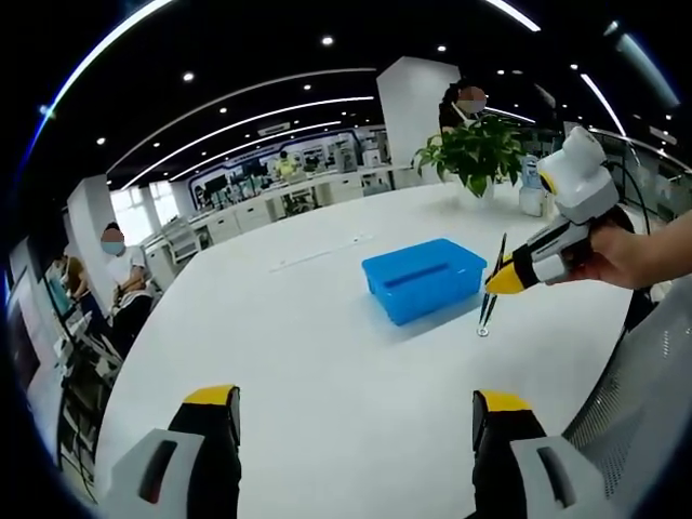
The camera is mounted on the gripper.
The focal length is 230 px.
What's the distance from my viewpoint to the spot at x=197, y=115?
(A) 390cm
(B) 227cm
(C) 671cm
B
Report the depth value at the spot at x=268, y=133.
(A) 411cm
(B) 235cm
A
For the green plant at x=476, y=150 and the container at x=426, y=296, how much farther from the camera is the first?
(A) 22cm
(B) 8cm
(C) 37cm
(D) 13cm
A
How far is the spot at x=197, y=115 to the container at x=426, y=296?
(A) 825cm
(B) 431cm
B
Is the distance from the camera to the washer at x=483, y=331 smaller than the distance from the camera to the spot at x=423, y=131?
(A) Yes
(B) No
A
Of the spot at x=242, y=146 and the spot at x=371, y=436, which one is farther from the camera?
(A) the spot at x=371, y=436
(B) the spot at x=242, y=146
B
